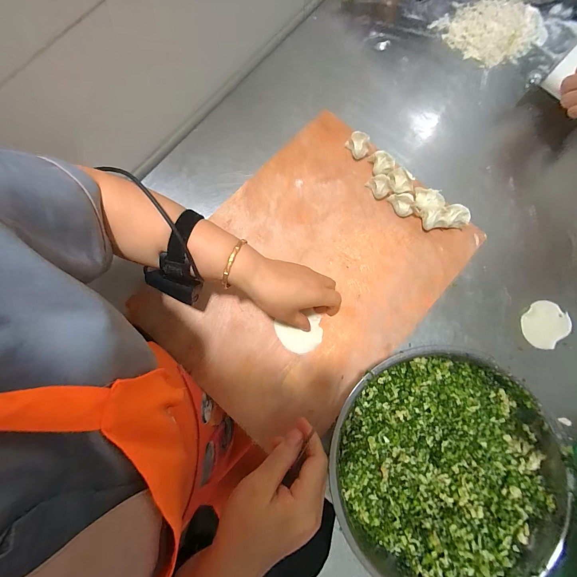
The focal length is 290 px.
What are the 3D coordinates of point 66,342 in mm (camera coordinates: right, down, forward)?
(-151, 37, 194)

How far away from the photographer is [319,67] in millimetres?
547

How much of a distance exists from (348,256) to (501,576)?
42.8cm

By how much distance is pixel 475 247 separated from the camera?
0.47 meters

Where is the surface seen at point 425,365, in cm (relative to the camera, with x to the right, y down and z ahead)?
(18.5, 10.4, 38.4)

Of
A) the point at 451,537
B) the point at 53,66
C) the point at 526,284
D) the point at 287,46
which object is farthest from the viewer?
the point at 287,46

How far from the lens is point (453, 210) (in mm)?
448

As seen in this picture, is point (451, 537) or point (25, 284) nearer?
point (25, 284)

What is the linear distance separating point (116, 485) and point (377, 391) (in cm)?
29.9

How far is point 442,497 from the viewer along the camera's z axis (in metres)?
0.36

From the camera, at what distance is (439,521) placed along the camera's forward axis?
1.153 ft

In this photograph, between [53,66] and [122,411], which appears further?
[53,66]

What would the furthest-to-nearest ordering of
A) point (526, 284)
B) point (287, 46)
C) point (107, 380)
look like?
point (287, 46) → point (526, 284) → point (107, 380)

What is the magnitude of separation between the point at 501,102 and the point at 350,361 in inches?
22.01

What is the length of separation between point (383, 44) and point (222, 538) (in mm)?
784

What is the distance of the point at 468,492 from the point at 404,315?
24.3cm

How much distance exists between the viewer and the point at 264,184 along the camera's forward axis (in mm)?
479

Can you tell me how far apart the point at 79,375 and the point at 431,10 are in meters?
0.83

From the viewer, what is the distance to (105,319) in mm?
205

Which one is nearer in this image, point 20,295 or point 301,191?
point 20,295

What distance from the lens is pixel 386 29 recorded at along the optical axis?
1.826 feet

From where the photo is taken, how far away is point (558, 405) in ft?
1.35

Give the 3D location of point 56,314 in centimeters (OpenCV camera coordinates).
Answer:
(-15.3, 1.7, 18.7)
